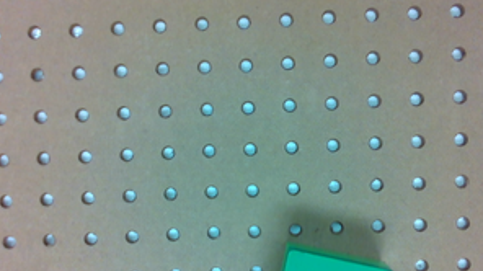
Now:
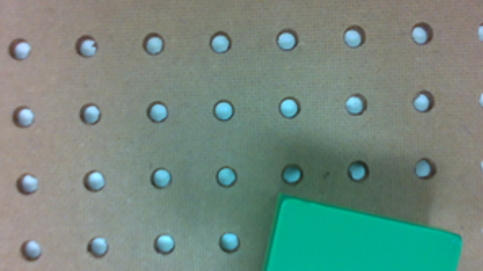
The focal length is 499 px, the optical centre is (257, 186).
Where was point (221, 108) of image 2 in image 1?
[250, 188]
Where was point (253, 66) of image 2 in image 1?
[271, 163]
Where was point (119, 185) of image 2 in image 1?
[188, 237]
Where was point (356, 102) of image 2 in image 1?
[335, 184]
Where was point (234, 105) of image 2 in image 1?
[258, 187]
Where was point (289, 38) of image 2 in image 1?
[293, 145]
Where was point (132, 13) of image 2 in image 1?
[196, 132]
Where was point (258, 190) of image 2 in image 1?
[274, 239]
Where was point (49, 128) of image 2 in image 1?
[146, 202]
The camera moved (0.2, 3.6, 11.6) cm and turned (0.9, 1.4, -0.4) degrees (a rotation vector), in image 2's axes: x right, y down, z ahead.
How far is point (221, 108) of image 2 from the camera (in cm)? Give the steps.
Match in image 1: (250, 188)
Lens distortion: small
Without the rotation = (250, 188) rotated by (-0.9, -1.4, 0.4) degrees = (238, 196)
Parallax in y = 196 - 108 = 88 px
Pixels from centre = 196 - 186 = 10 px
Depth = (focal length * move down - pixels from centre * move ahead) / parallax = (499 * 3.6 - 10 * 11.6) / 88 = (1796.4 - 116) / 88 = 1680.4 / 88 = 19.1 cm
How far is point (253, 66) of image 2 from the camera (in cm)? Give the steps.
Match in image 1: (271, 163)
Lens distortion: small
Without the rotation = (271, 163) rotated by (-0.9, -1.4, 0.4) degrees = (259, 171)
Parallax in y = 171 - 66 = 105 px
Pixels from centre = 171 - 186 = -15 px
Depth = (focal length * move down - pixels from centre * move ahead) / parallax = (499 * 3.6 - (-15) * 11.6) / 105 = (1796.4 - (-174)) / 105 = 1970.4 / 105 = 18.8 cm
